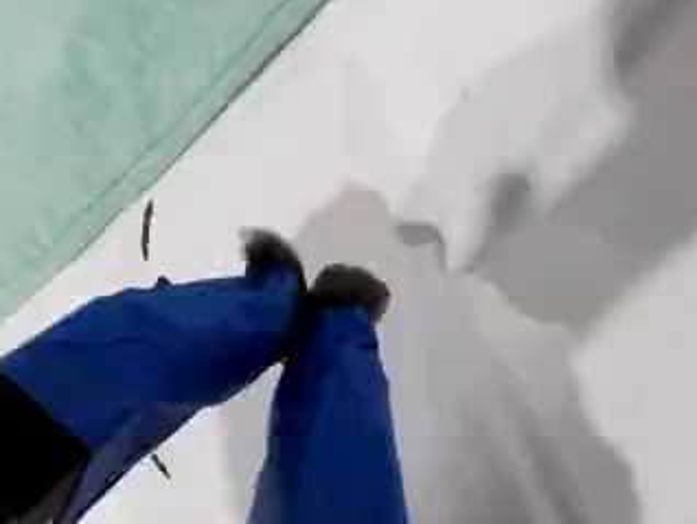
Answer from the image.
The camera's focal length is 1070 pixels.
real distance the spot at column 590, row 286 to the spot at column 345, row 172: 46 millimeters
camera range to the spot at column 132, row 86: 204 millimeters
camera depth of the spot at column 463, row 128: 173 millimeters
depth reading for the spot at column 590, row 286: 164 millimeters
